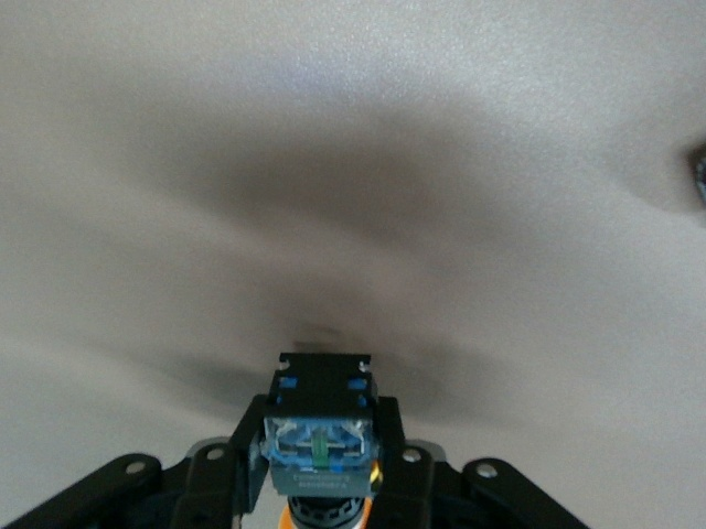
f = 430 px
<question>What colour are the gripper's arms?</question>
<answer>The gripper's arms are black.</answer>
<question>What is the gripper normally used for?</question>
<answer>Grasping and holding objects</answer>
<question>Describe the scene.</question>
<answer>A black gripper with a translucent blue part at its centre is seen at the bottom of the view, above a plain pale surface. Soft shadows fall across the surface. A small dark object is partly visible at the right edge.</answer>
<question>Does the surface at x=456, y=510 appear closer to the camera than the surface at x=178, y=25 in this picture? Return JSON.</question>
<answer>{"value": true}</answer>
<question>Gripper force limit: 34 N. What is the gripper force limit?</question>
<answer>The gripper force limit is 34 N.</answer>
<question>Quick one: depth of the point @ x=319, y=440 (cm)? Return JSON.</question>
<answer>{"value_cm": 12.9}</answer>
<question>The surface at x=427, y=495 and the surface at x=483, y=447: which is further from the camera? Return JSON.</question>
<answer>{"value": "surface at x=483, y=447"}</answer>
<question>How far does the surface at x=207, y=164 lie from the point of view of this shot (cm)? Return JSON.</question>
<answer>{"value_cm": 14.1}</answer>
